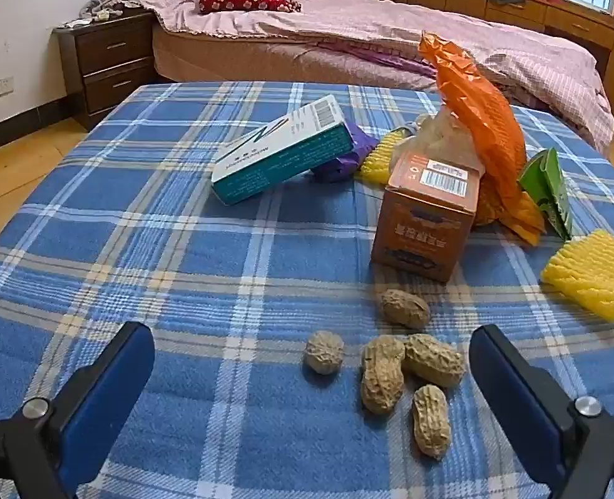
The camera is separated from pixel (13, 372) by 13.3cm.
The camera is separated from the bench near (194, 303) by 17.6cm.
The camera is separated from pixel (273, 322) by 17.2cm.
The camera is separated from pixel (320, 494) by 11.3cm.
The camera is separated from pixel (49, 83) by 152.0cm.
